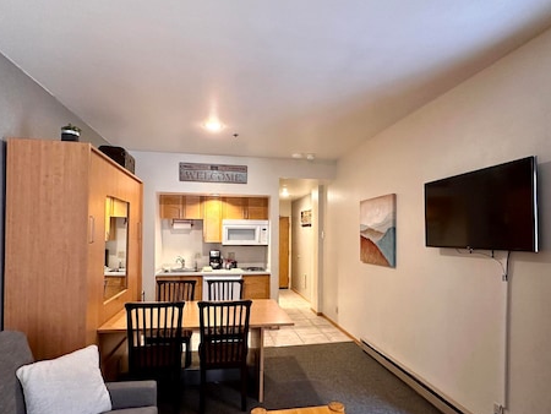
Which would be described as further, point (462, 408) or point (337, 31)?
point (462, 408)

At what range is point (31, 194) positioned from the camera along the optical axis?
7.04 feet

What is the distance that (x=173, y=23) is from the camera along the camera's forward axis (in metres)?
1.89

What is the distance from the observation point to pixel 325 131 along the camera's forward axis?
12.3 ft

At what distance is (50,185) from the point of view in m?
2.17

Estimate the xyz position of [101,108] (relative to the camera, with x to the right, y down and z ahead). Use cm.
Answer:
(-166, -92, 314)

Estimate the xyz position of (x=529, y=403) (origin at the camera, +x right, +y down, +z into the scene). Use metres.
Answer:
(1.56, 1.21, 1.83)

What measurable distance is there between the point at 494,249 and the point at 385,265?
1564 millimetres

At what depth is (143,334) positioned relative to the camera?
2.41 meters

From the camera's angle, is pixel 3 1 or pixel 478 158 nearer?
pixel 3 1

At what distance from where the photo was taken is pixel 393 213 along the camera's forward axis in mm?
3430

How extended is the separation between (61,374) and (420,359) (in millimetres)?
2879

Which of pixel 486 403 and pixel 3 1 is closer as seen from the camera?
pixel 3 1

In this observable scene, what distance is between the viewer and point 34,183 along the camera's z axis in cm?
216

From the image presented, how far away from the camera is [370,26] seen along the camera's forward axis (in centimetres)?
189

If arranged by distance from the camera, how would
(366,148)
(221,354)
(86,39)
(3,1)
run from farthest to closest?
1. (366,148)
2. (221,354)
3. (86,39)
4. (3,1)

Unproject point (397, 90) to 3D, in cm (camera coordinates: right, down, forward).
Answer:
(101, -94, 269)

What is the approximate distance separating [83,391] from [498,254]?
2704 mm

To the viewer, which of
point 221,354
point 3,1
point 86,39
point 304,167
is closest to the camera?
point 3,1

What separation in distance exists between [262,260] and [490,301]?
167 inches

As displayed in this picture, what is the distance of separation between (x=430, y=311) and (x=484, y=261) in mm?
777

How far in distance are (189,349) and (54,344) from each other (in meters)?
1.48

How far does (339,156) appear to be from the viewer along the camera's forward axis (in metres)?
4.99
